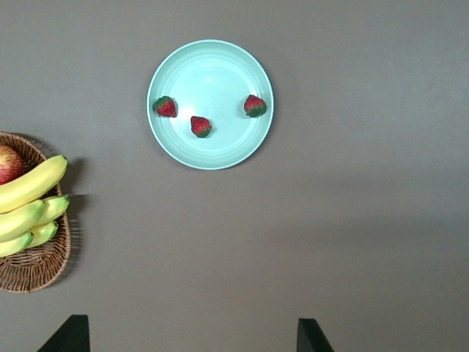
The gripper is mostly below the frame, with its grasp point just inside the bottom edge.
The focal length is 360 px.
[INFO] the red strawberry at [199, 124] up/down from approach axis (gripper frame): Up 6.0 in
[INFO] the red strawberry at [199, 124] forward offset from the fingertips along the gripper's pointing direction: 15.9 in
